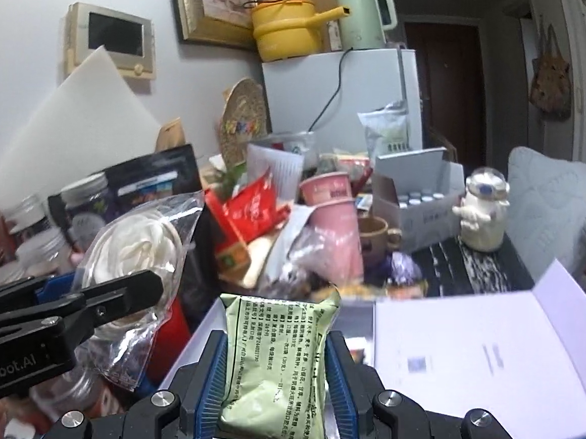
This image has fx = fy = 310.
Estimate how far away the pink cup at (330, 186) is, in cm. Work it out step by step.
Physical span ≈ 7.8 cm
Edges: (302, 193), (350, 182)
Apparent span = √((350 - 302)² + (193 - 182)²) = 49 px
Depth = focal length × physical span / apparent span = 310 × 7.8 / 49 = 49.3 cm
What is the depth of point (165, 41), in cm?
59.8
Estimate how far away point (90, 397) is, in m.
0.26
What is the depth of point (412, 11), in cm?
244.8
